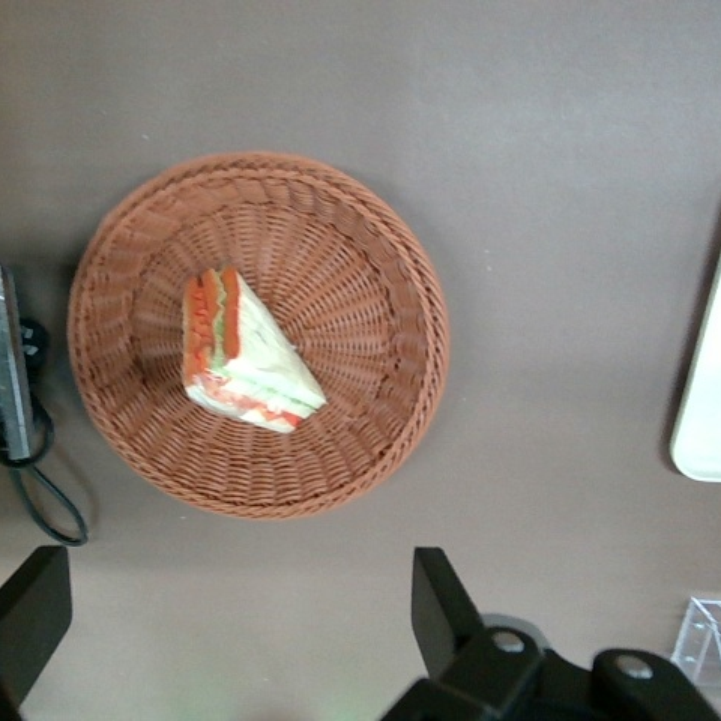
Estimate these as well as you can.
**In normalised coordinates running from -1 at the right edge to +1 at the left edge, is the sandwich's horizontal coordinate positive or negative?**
Positive

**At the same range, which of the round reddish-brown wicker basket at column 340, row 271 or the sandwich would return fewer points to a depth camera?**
The sandwich

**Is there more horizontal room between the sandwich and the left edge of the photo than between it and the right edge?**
No

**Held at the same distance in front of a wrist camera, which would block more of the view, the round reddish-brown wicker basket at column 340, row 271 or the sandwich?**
The round reddish-brown wicker basket

